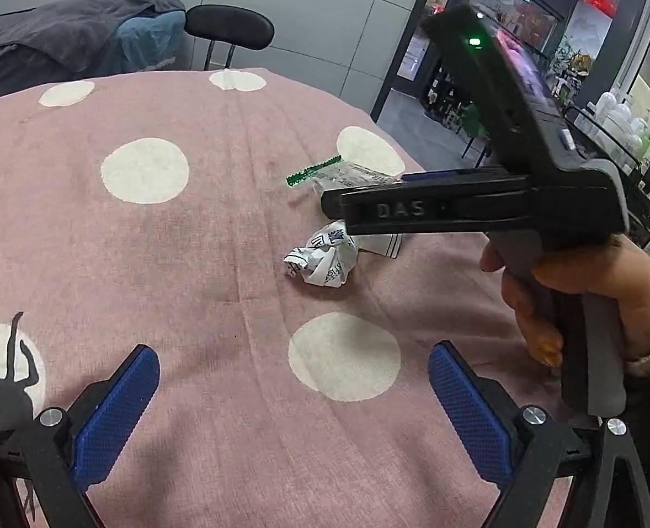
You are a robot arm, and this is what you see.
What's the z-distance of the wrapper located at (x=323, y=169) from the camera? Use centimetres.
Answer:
Roughly 27.2 cm.
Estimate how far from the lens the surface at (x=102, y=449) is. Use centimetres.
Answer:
Around 6.6 cm.
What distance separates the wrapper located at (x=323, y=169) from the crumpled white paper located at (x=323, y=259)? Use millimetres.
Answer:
It comes to 88 mm.
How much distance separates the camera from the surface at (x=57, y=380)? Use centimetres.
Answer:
I'd say 10.9 cm.
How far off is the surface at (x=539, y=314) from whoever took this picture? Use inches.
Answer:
Around 5.7 in.
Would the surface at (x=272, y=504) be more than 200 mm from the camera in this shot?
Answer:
no
